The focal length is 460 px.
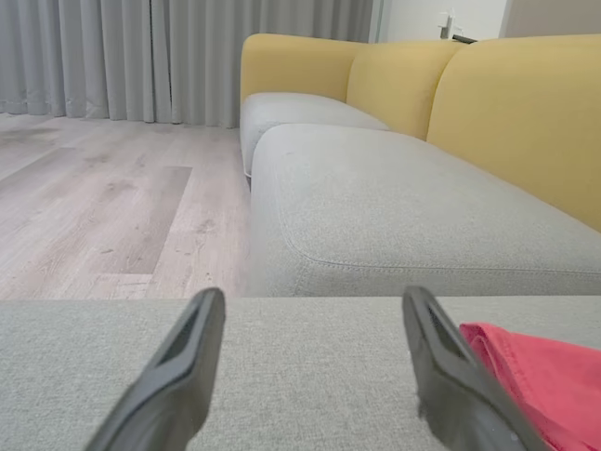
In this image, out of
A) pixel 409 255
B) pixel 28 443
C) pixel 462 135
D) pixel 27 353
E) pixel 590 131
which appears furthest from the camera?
pixel 462 135

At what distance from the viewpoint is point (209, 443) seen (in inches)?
8.51

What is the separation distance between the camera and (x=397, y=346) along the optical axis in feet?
1.027

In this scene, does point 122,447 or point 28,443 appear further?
point 28,443

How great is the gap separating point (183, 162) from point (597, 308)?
2229 mm

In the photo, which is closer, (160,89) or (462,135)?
(462,135)

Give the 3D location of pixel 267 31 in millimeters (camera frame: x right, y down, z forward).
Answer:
(-237, -1426, 3473)

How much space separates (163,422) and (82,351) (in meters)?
0.256

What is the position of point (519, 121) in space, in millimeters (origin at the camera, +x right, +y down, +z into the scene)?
(531, -251, 1107)

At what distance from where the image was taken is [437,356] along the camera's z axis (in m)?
0.081

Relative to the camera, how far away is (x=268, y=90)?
280.3 centimetres

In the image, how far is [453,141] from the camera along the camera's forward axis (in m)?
1.436

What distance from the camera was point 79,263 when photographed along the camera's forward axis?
123.2 centimetres

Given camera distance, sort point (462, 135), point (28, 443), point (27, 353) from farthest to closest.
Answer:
1. point (462, 135)
2. point (27, 353)
3. point (28, 443)

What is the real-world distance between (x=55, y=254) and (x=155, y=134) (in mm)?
1984

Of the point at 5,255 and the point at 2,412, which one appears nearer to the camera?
the point at 2,412

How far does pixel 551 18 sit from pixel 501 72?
49.9cm

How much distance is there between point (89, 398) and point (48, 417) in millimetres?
22

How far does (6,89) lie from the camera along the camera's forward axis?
3355 millimetres

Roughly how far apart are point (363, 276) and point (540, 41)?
3.126 ft

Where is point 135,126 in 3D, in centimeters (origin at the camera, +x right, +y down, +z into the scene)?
(-117.1, -70.0, 330.8)

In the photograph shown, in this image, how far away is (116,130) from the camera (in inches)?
122.47

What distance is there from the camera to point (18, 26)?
3251 mm
